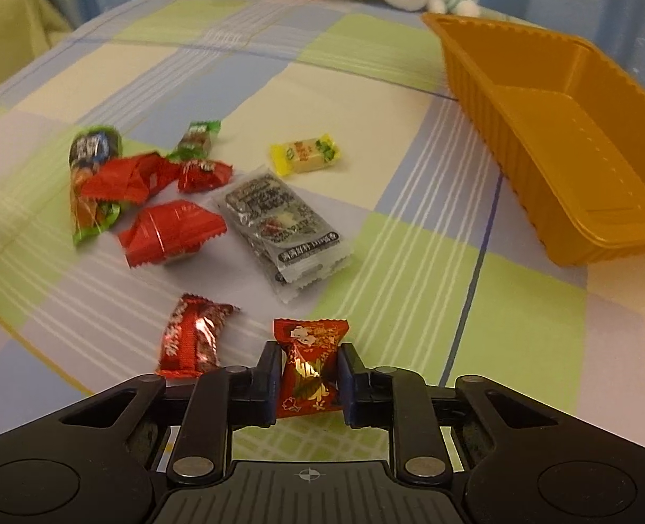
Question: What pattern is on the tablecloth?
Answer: It has a plaid pattern of checks and stripes.

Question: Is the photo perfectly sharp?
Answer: No, it looks a little soft and grainy.

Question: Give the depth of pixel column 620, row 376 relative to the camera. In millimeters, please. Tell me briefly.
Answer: It's about 172 millimeters away.

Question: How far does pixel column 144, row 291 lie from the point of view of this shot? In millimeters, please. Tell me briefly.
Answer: That's 203 millimeters.

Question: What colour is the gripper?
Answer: The gripper is black.

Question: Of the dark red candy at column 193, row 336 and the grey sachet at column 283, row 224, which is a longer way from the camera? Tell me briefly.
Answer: I think the grey sachet.

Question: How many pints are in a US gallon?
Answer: Eight pints

